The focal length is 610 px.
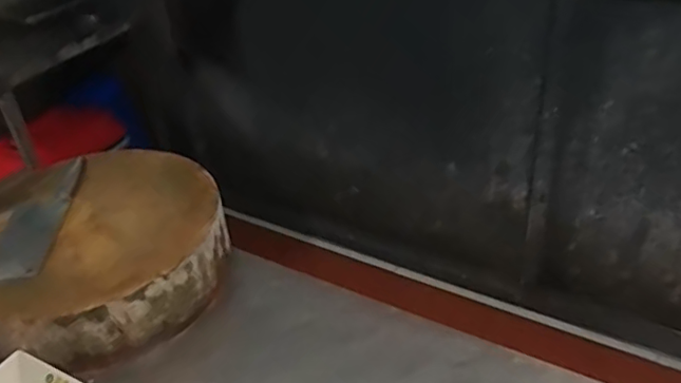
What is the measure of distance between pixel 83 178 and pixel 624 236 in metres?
1.40

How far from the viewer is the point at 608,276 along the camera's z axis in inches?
71.47

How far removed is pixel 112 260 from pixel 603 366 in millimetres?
1580

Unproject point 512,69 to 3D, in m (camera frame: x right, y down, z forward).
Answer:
(0.447, -0.319, 1.615)

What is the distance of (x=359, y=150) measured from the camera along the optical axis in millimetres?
2082

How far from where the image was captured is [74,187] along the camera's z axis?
1.04m

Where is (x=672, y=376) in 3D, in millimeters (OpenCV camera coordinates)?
(956, 534, 1804)

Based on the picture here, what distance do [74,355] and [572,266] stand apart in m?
1.50

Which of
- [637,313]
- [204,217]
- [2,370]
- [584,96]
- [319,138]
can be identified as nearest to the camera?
[2,370]

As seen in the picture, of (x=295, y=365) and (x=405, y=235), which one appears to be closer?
(x=295, y=365)

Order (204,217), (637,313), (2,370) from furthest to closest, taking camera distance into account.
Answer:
1. (637,313)
2. (204,217)
3. (2,370)

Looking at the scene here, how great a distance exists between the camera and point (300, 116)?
83.24 inches

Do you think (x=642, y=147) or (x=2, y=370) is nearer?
(x=2, y=370)

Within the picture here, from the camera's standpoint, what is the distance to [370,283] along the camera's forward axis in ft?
7.42

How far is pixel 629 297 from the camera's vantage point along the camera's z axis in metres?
1.81

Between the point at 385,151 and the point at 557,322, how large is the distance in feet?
2.61

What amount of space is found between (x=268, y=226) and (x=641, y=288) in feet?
3.98

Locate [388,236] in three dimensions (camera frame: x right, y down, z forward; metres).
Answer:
(0.171, 0.164, 2.220)

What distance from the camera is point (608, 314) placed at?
1.90m

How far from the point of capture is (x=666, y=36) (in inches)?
54.36

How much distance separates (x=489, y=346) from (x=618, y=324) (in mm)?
1266

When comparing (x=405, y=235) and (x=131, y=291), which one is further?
(x=405, y=235)

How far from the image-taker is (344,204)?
2.19m
